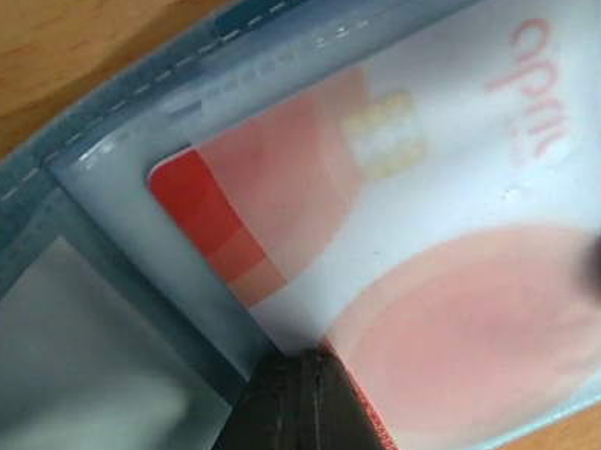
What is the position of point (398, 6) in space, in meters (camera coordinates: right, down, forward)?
(0.010, -0.023, 0.062)

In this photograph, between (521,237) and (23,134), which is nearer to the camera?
(23,134)

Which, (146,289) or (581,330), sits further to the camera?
(581,330)

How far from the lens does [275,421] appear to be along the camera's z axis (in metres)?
0.073

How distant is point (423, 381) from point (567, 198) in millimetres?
38

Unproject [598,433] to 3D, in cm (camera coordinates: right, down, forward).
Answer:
(8.1, 5.7, 16.9)

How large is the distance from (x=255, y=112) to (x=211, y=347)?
0.037 meters

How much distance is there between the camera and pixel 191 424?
0.299 ft

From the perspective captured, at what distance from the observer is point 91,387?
0.080m

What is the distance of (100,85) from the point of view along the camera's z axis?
65 mm

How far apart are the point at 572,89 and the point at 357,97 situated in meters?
0.028

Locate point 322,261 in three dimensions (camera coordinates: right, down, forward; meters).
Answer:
(0.003, 0.005, 0.080)

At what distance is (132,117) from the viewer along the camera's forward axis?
6.3cm

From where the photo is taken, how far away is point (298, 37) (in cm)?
6.2

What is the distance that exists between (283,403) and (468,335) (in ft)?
0.110

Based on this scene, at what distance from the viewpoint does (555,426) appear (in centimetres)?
15.5

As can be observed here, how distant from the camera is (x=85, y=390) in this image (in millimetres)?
80

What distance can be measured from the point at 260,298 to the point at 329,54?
3.5 cm

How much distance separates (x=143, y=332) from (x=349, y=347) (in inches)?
1.22

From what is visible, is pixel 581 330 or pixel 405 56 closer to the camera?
pixel 405 56

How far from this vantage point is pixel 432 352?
0.097m
